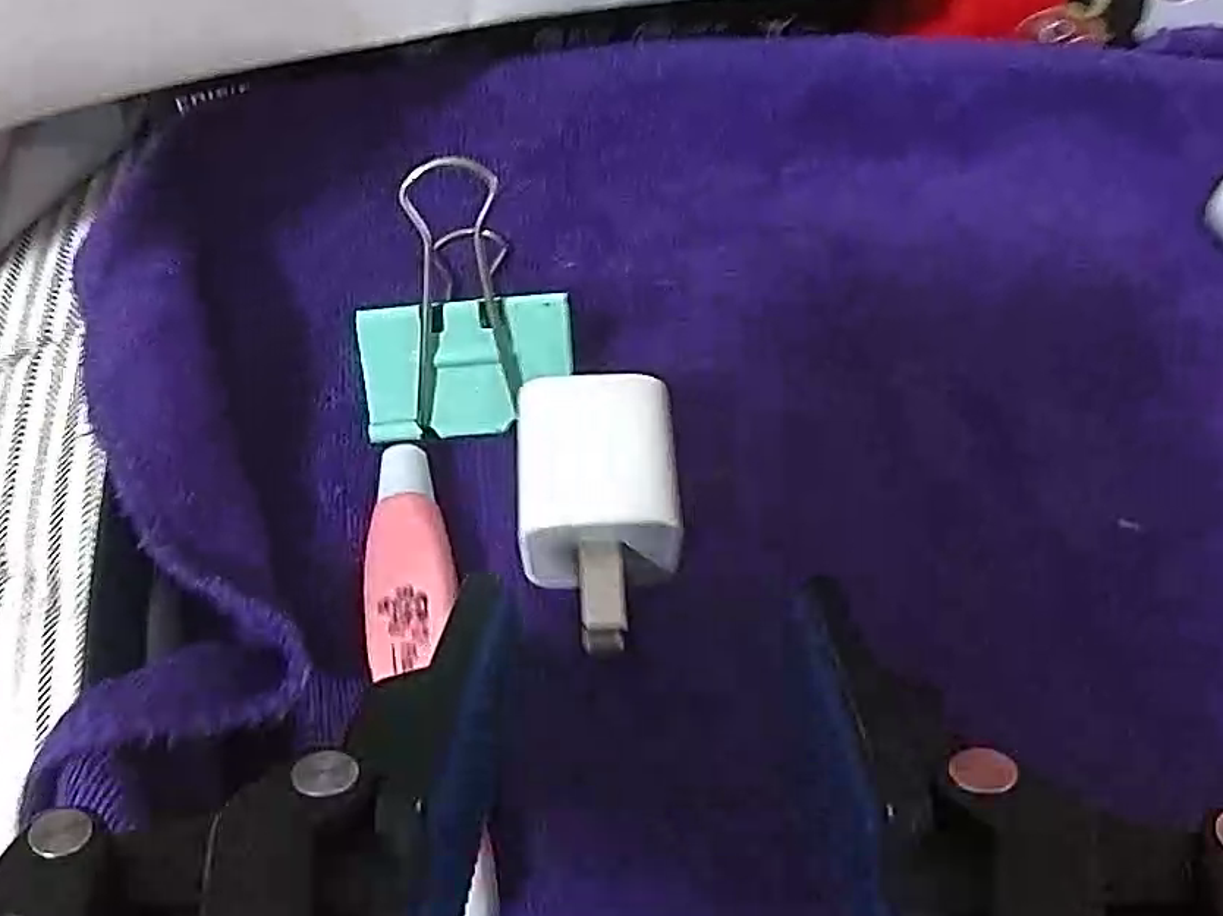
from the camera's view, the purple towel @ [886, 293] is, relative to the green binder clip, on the right.
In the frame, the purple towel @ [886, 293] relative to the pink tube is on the right.
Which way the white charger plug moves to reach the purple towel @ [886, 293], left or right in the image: right.
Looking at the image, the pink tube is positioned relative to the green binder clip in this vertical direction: down.
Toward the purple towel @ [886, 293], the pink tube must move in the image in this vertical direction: up.
